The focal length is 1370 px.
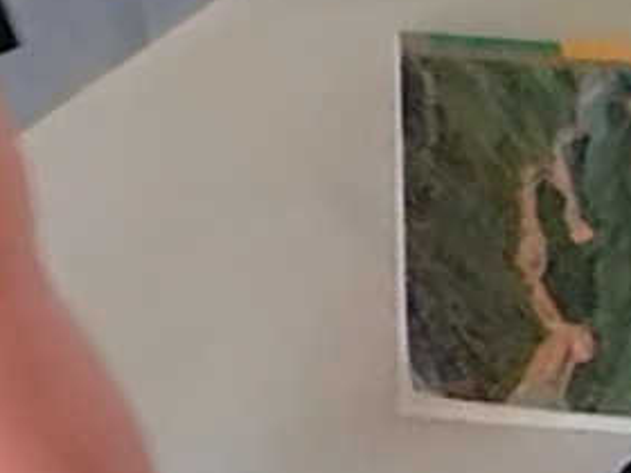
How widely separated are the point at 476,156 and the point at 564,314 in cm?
7.7

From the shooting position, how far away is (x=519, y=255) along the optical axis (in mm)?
530

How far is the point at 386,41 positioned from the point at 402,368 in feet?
0.54

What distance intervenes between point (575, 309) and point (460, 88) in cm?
10.9

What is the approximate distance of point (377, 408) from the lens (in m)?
0.49

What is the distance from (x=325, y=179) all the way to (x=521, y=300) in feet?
0.32

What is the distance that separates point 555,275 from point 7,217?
0.830 ft

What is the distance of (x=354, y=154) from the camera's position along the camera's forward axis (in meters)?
0.56

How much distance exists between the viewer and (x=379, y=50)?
59.4cm

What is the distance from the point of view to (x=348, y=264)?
532 millimetres

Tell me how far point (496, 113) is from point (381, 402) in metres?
0.14

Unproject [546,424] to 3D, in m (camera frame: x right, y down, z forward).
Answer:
(0.080, 0.065, 0.482)

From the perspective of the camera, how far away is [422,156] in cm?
55.3

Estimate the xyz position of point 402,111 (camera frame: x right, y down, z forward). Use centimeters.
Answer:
(3.5, -5.1, 56.6)

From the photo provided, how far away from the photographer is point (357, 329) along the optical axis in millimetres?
512

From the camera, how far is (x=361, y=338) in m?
0.51

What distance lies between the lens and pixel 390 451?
0.48 metres

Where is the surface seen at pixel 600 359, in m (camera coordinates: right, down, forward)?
(0.103, 0.045, 0.507)
